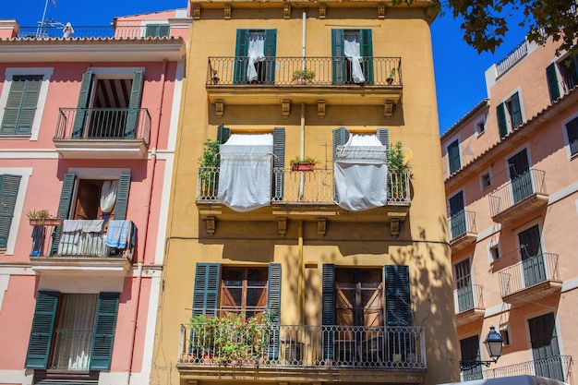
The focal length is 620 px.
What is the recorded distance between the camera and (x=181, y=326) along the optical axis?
14203mm

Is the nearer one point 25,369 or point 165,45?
point 25,369

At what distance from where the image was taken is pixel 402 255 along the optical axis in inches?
604

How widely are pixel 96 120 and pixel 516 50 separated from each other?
18174mm

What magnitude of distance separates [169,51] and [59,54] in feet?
10.5

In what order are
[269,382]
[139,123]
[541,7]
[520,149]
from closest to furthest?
[541,7] < [269,382] < [139,123] < [520,149]

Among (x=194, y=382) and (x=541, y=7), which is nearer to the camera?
(x=541, y=7)

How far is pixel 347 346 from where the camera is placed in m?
14.5

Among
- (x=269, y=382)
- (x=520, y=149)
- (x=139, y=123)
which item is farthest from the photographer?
(x=520, y=149)

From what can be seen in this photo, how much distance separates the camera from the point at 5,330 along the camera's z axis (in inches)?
590

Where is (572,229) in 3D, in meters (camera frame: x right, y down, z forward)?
(9.67, 1.26, 21.23)

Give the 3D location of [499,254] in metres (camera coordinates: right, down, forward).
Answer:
(8.36, 2.46, 24.83)

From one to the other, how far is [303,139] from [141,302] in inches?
230

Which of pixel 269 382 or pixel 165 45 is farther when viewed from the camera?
pixel 165 45

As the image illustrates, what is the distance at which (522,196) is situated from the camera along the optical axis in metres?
23.8

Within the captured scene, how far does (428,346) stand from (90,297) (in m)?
8.26

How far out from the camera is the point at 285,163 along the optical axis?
53.7ft

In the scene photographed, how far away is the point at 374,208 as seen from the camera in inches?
597

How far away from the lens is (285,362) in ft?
45.5

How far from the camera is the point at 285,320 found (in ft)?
48.1

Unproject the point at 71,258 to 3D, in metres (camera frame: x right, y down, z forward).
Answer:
(-5.20, 1.59, 14.91)

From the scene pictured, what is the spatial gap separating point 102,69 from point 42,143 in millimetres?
2733

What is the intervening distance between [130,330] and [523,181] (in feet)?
52.8
